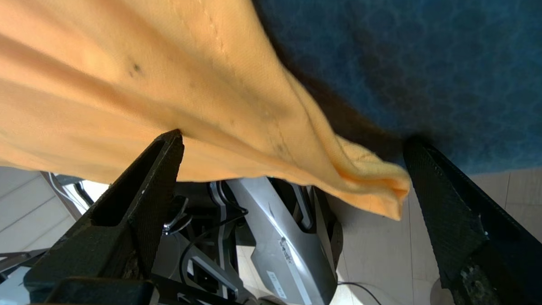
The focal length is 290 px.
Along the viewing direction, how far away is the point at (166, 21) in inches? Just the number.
3.4

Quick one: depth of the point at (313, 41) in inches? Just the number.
3.4

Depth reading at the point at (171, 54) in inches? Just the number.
3.8

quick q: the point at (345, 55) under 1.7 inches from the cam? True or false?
False

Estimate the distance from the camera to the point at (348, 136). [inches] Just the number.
4.4

